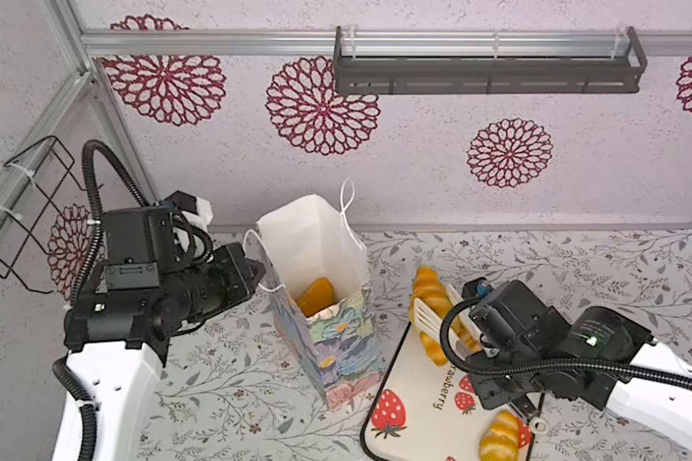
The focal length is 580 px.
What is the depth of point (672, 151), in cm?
114.6
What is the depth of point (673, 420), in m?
0.479
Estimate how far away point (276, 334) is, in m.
1.071
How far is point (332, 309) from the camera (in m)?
0.776
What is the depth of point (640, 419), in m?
0.505
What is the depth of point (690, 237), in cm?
123.6
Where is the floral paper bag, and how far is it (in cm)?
(313, 257), 102.1 cm
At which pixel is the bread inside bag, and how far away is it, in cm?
(319, 293), 104.2 cm
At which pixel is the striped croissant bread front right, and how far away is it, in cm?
(499, 444), 89.0 cm
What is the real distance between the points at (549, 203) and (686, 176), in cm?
27.9
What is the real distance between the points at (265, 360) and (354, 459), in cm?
25.4
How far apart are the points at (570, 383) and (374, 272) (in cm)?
70.9
